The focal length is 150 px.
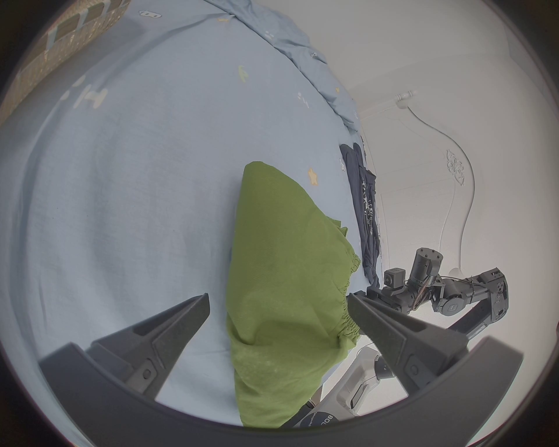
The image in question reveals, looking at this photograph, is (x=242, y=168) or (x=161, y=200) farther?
(x=242, y=168)

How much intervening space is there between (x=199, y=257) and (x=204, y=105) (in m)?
0.163

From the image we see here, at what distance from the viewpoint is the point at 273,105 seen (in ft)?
0.746

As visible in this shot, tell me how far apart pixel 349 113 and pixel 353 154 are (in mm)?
264

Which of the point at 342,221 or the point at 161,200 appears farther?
the point at 342,221

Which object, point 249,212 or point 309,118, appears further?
point 309,118

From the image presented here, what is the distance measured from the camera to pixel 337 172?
39.6 cm

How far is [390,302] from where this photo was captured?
20.8 centimetres

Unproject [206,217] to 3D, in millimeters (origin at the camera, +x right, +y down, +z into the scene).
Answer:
(-65, -6, 127)

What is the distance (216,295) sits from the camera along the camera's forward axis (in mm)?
120

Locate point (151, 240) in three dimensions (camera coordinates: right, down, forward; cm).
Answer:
(-9.5, 1.3, 9.0)

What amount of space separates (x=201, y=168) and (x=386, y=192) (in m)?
1.010

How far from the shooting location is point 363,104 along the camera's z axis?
1.060 m

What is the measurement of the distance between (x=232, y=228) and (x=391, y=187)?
1.004 m

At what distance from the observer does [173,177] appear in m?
0.108

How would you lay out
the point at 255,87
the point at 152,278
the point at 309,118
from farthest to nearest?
the point at 309,118 > the point at 255,87 > the point at 152,278

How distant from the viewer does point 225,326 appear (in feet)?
0.390

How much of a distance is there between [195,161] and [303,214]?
4.56 inches

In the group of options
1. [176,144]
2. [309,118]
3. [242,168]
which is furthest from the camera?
[309,118]

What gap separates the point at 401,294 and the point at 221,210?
321 mm

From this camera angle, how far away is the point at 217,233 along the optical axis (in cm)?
13.2

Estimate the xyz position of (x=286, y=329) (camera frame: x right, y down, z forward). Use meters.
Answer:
(0.006, 0.090, 0.112)

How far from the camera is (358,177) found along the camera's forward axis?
0.567m
